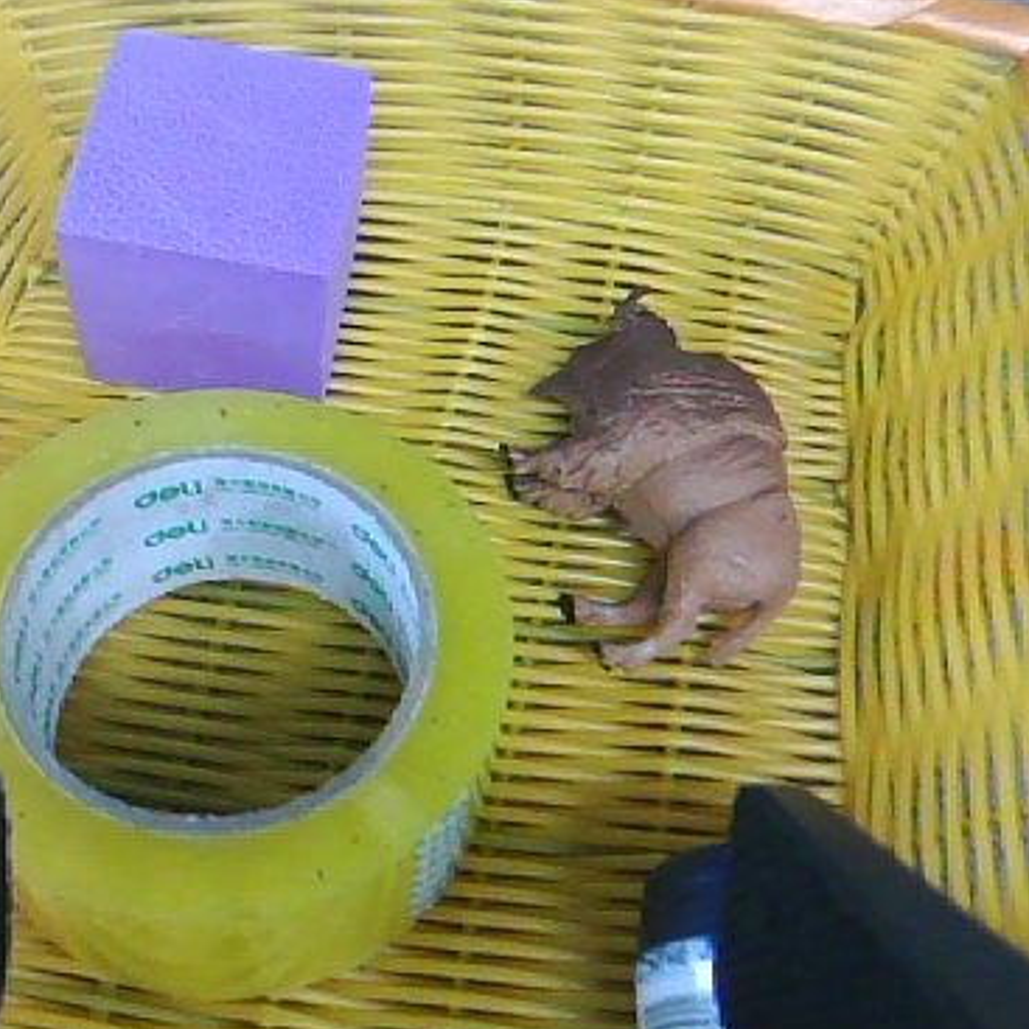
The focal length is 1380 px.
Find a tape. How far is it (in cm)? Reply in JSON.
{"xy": [158, 497], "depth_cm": 28.3}
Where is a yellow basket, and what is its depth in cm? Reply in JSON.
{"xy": [848, 175], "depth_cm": 35.6}
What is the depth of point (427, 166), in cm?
36.9
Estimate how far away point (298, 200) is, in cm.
30.2
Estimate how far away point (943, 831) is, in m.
0.263
